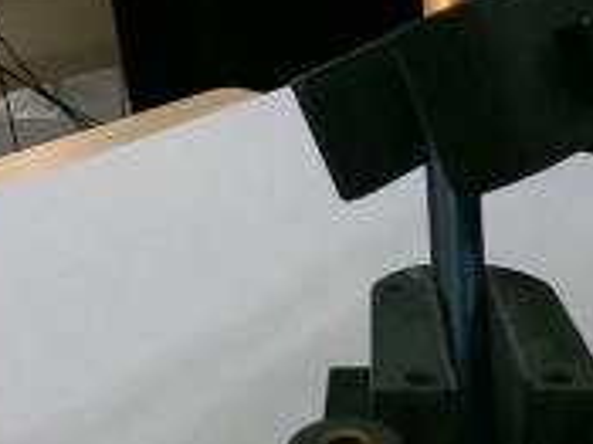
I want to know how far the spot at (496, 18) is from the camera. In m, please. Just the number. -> 0.096
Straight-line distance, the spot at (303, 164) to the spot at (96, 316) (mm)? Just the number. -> 213
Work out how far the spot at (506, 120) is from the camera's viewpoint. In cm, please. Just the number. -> 9.7
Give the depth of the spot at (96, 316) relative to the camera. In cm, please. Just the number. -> 36.9
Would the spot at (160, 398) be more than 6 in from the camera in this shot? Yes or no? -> Yes
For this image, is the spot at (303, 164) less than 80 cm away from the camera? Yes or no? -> Yes
